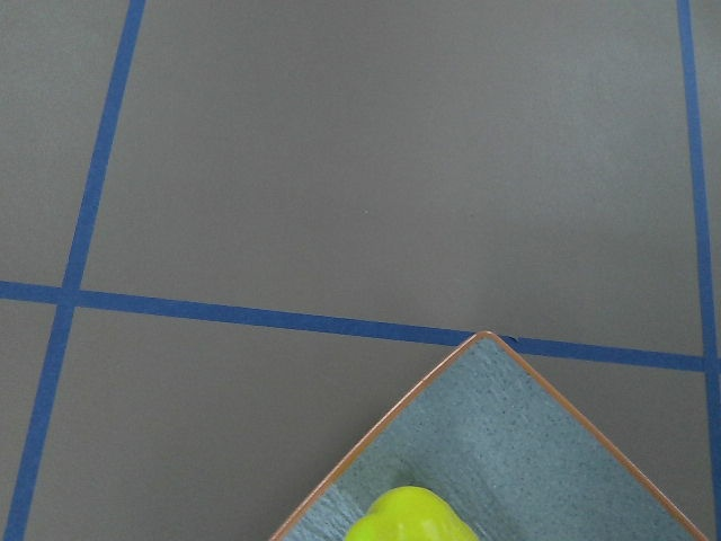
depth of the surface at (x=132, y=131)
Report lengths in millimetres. 332
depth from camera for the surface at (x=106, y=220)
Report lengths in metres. 0.317
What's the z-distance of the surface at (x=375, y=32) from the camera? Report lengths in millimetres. 367
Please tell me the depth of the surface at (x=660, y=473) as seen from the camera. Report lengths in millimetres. 322
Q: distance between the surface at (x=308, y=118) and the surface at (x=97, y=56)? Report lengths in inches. 5.6
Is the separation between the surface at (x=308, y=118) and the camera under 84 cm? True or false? true
